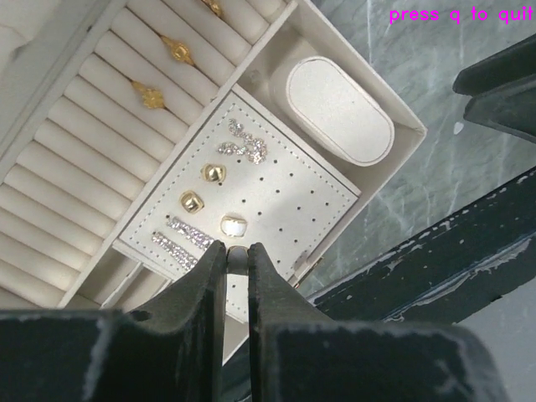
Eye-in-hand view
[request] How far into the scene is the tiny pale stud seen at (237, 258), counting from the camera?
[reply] roughly 13.8 cm
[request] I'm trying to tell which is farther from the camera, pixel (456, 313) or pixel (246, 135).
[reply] pixel (456, 313)
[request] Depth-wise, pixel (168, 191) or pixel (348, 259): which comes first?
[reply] pixel (168, 191)
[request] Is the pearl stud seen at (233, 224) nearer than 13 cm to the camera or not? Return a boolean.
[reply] false
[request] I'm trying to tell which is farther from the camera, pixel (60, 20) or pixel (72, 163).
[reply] pixel (72, 163)
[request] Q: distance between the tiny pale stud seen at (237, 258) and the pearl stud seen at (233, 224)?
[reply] roughly 6.7 cm
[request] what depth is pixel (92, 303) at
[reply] roughly 21.1 cm
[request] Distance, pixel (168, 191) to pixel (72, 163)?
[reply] roughly 5.2 cm
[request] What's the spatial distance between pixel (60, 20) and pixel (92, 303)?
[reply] roughly 15.2 cm
